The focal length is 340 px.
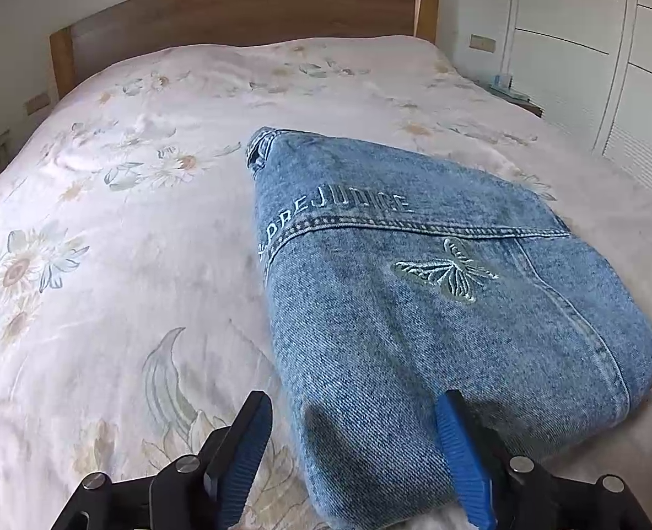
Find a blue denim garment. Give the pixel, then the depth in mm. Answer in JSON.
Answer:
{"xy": [405, 312], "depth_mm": 142}

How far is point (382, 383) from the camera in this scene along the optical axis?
0.115 m

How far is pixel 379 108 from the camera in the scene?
57.6 centimetres

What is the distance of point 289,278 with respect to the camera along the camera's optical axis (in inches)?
6.46

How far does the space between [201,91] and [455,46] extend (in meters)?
1.350

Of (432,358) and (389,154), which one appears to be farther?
(389,154)

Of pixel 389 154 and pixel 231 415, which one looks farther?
pixel 389 154

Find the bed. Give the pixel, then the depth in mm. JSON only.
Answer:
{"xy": [102, 279], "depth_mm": 235}

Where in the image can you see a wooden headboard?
(240, 9)

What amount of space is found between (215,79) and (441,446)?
39.47 inches

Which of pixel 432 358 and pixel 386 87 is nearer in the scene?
pixel 432 358

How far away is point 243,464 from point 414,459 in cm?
5.6

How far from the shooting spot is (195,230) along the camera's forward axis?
275 millimetres

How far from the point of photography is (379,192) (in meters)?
0.217

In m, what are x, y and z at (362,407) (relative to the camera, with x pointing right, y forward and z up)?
(0.012, 0.109, -0.049)

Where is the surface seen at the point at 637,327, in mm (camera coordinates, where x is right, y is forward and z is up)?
(193, 140, -32)

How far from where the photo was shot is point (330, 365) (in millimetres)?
122

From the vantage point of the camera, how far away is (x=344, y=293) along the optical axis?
5.82 inches

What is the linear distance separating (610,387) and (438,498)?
105 mm

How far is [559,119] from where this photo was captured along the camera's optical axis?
1231 millimetres
